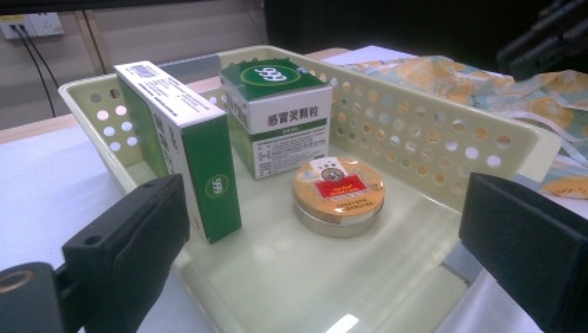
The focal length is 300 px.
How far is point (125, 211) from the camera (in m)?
0.070
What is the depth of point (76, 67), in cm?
121.5
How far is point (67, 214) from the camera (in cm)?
23.6
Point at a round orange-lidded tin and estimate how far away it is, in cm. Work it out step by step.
Location: (340, 190)
Endpoints: (294, 197), (383, 197)
Size in the image = 383 - 294 = 89 px
True size: about 6.5 cm
Distance = focal length * true size / size in the image = 300 * 6.5 / 89 = 21.9 cm
